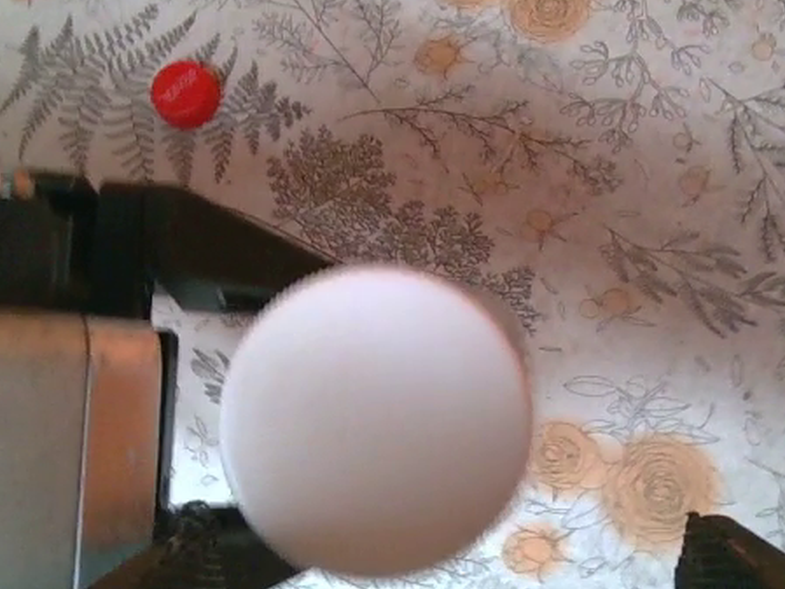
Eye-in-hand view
### Would you say the red cap at (x=186, y=88) or the white cap at (x=376, y=408) is farther from the camera?
red cap

### need width of the white cap at (x=376, y=408)
In cm, please. Just the number.
3.7

### What would you say the width of the red cap at (x=186, y=88) is? In cm, please. Just the number.
3.0

### how far away is the red cap at (x=186, y=88) from the white cap at (x=376, y=408)
In cm, please. Just the number.
28.0

